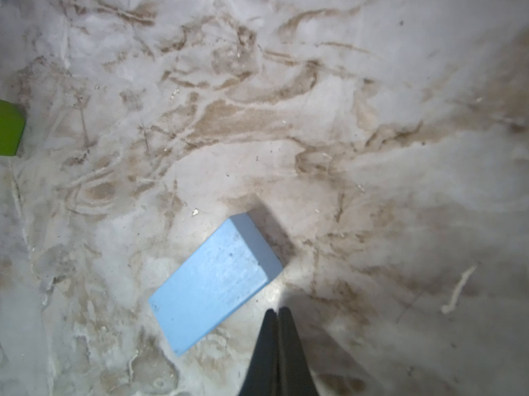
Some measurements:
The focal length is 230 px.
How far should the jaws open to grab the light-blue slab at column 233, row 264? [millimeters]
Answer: Best guess: 28mm.
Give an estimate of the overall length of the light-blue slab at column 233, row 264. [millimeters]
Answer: Somewhere around 61mm.
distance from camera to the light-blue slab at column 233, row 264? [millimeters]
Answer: 90mm, roughly.
